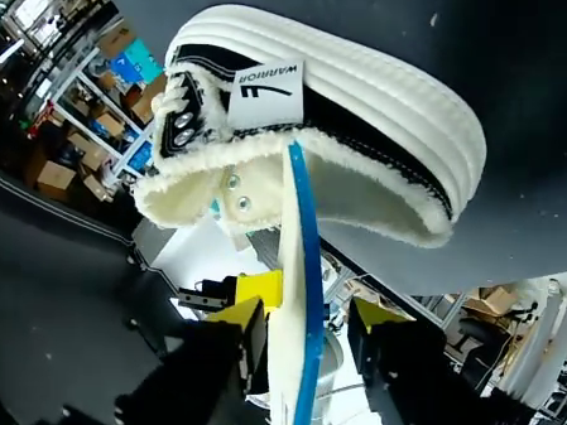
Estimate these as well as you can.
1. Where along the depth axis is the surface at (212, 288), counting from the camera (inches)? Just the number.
8.6
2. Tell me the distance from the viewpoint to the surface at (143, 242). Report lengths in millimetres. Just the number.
4176
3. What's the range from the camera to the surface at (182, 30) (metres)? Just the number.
0.160
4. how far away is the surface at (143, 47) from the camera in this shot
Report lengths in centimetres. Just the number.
108.5
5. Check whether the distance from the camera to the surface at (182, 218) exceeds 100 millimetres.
yep
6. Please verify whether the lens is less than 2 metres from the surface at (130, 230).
nope
